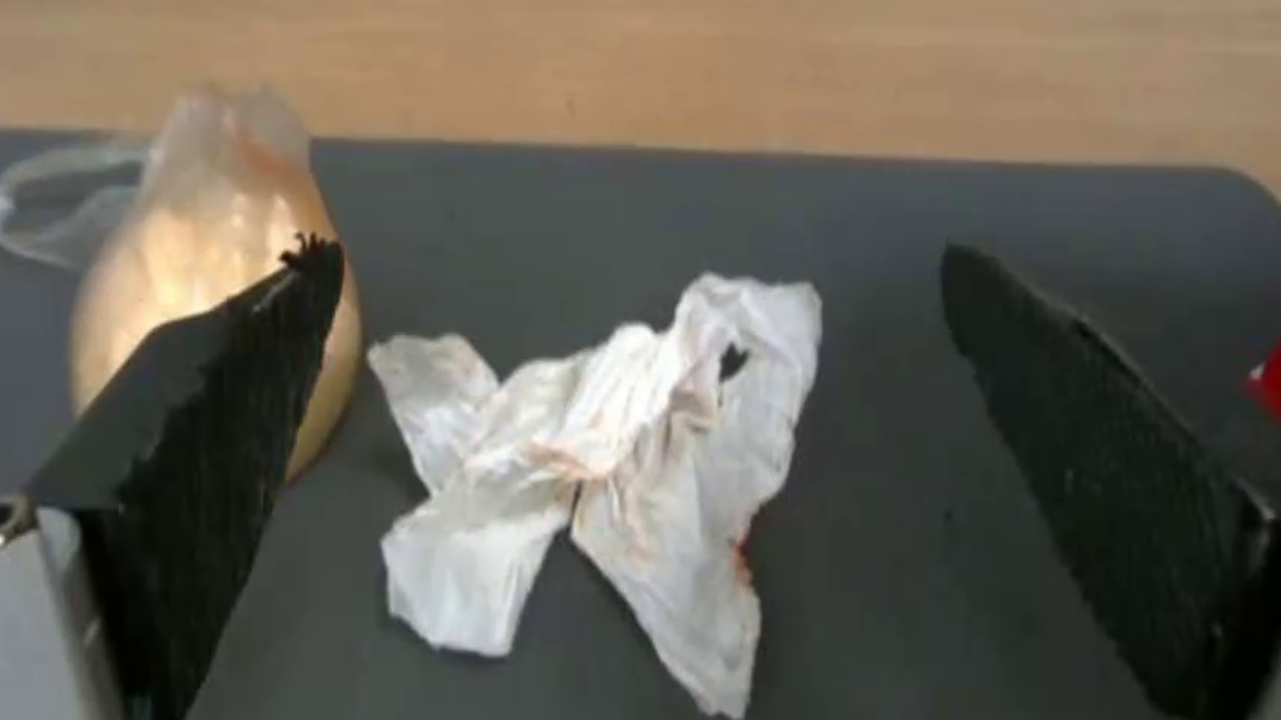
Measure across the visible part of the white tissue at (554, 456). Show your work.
Physical span ≈ 10.4 cm
Opposite edges: (399, 425), (765, 500)
Span in the image = √((765 − 399)² + (500 − 425)²) = 374 px
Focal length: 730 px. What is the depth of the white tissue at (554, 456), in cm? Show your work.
Depth = focal length × physical span / span in the image = 730 × 10.4 / 374 = 20.3 cm
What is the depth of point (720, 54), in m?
0.382
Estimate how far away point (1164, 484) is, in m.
0.079
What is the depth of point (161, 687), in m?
0.078
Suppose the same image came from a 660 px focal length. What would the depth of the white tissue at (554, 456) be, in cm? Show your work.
Depth = focal length × physical span / span in the image = 660 × 10.4 / 374 = 18.4 cm
